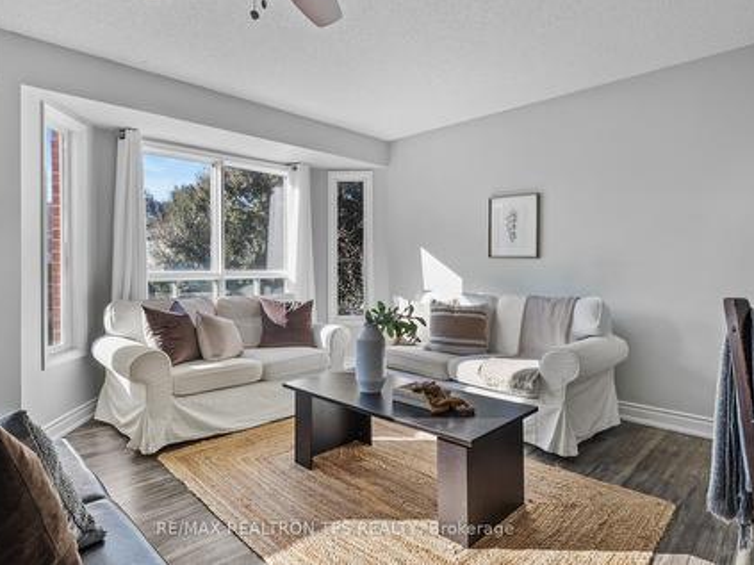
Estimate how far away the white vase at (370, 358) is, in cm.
259.4
